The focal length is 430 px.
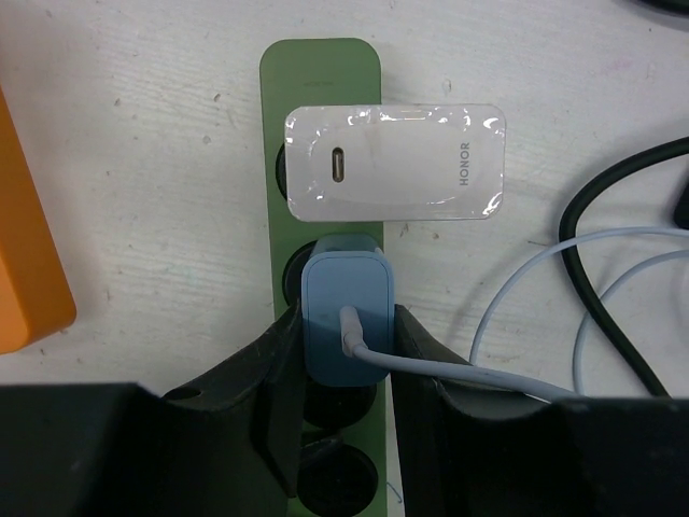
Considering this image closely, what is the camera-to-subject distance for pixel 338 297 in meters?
0.12

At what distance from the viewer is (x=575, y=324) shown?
0.671ft

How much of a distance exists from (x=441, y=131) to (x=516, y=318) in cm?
12.9

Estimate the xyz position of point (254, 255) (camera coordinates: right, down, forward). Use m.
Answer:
(-0.046, -0.004, 0.197)

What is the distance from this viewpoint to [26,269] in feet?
0.58

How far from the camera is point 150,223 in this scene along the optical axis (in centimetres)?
19.4

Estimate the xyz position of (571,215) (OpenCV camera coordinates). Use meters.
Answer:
(0.095, -0.021, 0.183)

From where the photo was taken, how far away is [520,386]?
76mm

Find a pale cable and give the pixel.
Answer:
(512, 278)

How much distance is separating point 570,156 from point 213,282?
17.4 cm

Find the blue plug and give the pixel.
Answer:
(347, 280)

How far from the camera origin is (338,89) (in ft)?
0.52

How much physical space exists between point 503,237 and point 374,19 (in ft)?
0.37

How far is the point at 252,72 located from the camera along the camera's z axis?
0.600 feet

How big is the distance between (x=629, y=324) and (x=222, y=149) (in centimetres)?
21.0

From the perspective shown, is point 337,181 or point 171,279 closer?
point 337,181

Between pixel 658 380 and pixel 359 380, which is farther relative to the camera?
pixel 658 380

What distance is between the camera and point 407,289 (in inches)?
7.90
